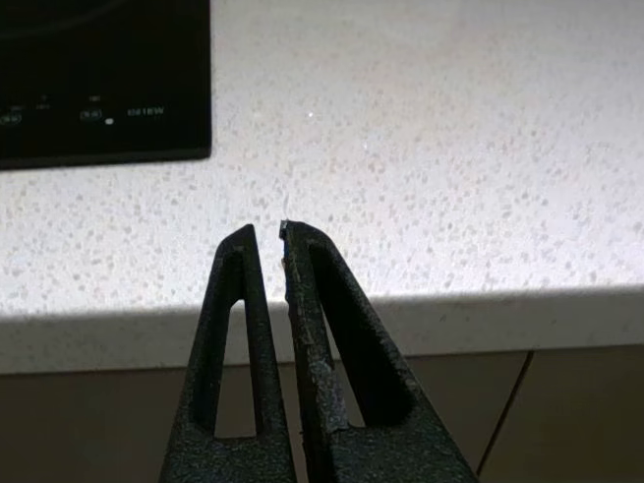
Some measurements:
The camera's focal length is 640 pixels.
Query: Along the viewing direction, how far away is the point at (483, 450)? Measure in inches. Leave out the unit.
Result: 14.0
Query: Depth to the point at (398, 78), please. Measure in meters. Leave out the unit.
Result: 0.408
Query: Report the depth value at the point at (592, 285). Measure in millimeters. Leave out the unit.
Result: 281
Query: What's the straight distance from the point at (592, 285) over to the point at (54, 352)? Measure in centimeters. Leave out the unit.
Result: 23.0
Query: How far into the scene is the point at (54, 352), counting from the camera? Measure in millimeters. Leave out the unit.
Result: 263
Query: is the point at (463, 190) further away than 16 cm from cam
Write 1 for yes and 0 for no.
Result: 1
